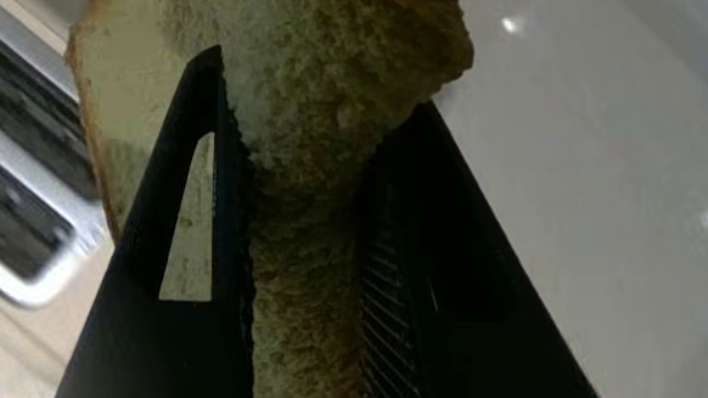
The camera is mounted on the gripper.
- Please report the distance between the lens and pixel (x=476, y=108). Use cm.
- It's roughly 52.6 cm from the lens.
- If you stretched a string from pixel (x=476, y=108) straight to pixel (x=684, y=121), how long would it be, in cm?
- Best guess: 14.3 cm.
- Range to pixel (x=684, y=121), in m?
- It's 0.560 m away.
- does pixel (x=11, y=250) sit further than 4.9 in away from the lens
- Yes
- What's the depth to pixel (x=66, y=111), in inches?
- 12.5 in from the camera.
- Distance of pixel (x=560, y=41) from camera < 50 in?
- Yes
